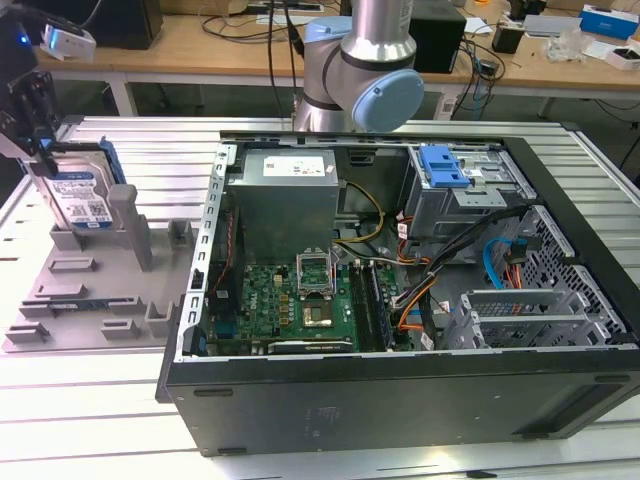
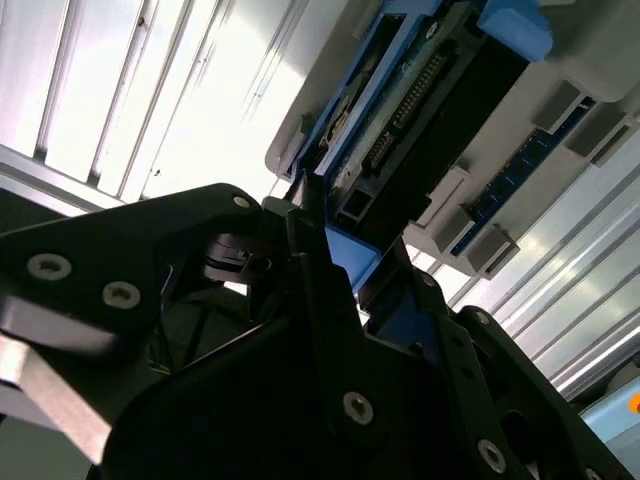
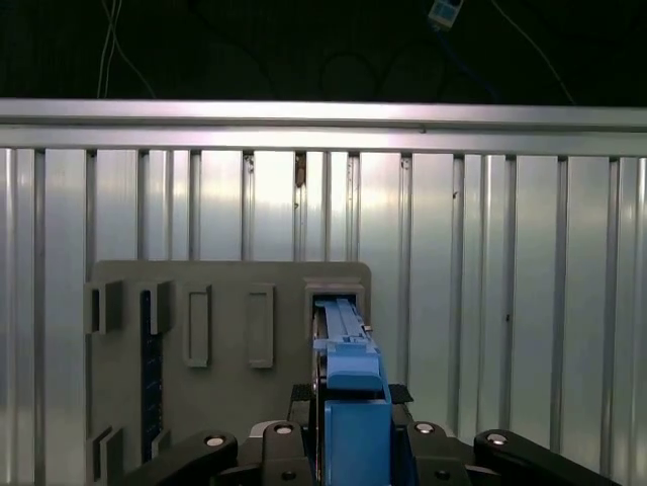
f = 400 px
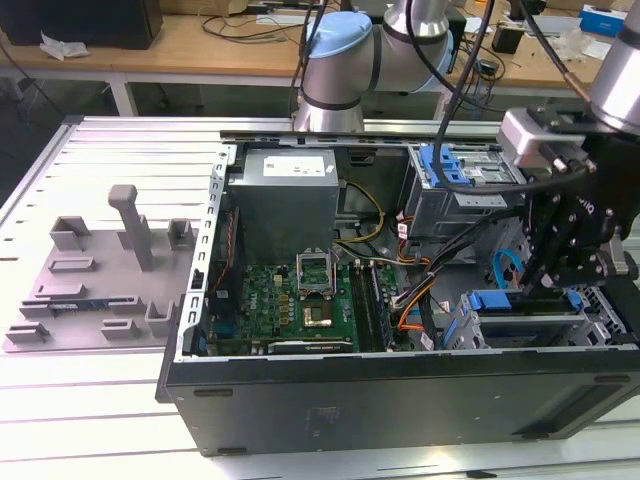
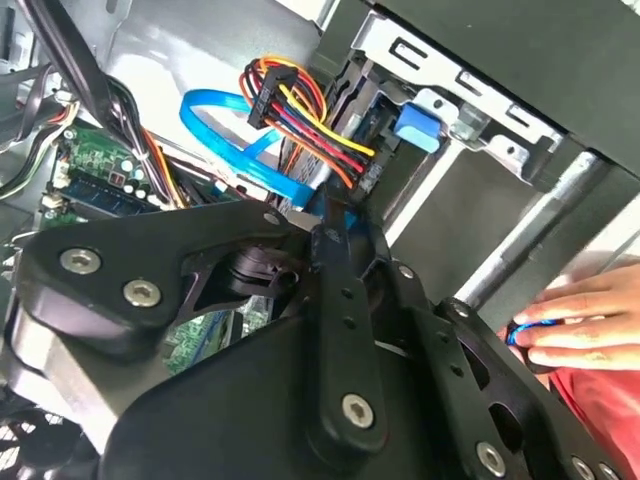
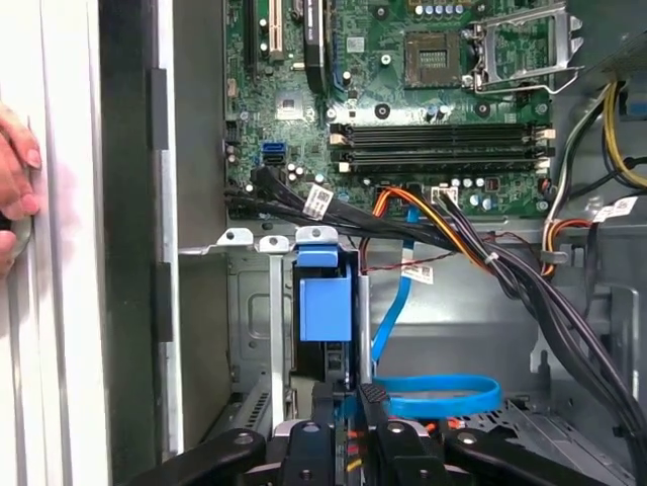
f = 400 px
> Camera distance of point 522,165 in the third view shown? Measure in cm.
Point 522,165 in the third view shown sits 30.5 cm from the camera.
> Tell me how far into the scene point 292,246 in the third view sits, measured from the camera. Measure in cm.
Point 292,246 in the third view has a depth from the camera of 30.4 cm.
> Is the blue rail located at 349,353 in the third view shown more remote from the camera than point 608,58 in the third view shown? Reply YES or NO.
NO
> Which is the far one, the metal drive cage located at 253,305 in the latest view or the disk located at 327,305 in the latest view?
Out of the metal drive cage located at 253,305 in the latest view and the disk located at 327,305 in the latest view, the one further from the camera is the metal drive cage.
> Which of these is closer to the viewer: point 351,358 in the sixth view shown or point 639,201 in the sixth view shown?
Of point 351,358 in the sixth view shown and point 639,201 in the sixth view shown, nearest the camera position is point 351,358 in the sixth view shown.
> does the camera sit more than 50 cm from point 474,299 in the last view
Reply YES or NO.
NO
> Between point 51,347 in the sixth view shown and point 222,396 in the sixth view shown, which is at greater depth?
Ranking point 51,347 in the sixth view shown and point 222,396 in the sixth view shown by depth, the farther comes out as point 51,347 in the sixth view shown.
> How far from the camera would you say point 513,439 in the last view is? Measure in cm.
Seen from the camera, point 513,439 in the last view lies at a depth of 26.5 cm.
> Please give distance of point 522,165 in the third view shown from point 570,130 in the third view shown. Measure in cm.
The distance from point 522,165 in the third view shown to point 570,130 in the third view shown is 4.5 cm.
